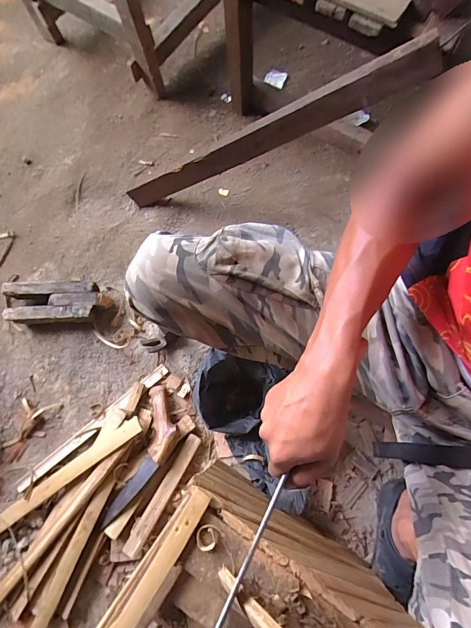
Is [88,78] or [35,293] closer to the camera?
[35,293]

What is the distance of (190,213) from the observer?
0.937 metres

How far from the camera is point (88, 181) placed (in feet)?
3.214

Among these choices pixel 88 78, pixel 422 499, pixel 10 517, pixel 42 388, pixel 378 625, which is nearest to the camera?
pixel 378 625

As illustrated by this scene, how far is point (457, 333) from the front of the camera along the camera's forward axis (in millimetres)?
411

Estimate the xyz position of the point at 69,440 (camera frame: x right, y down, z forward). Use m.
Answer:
(-0.353, 0.271, 0.753)

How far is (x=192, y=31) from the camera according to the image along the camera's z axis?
107.3 cm

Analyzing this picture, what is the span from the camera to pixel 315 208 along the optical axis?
92.4 centimetres

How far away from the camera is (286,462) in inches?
13.12

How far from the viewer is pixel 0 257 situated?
35.71 inches

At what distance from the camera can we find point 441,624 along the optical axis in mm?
371

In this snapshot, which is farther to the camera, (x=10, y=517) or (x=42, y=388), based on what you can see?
(x=42, y=388)

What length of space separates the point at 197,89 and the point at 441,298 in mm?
1013

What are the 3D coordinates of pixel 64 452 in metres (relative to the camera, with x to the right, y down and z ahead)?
(-0.362, 0.293, 0.747)

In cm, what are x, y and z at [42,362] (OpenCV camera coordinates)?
(-45.3, 11.4, 82.9)

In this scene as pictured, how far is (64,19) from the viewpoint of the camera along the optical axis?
106.6 cm

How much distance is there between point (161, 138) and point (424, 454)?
98.2cm

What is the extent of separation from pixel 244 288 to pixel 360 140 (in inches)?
28.00

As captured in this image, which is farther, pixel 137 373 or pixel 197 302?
pixel 137 373

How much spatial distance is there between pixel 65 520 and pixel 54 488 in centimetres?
6.4

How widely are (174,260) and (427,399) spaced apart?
0.357 metres

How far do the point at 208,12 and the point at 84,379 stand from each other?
113.8 centimetres

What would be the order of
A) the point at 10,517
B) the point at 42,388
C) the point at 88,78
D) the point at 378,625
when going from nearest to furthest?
the point at 378,625 → the point at 10,517 → the point at 42,388 → the point at 88,78
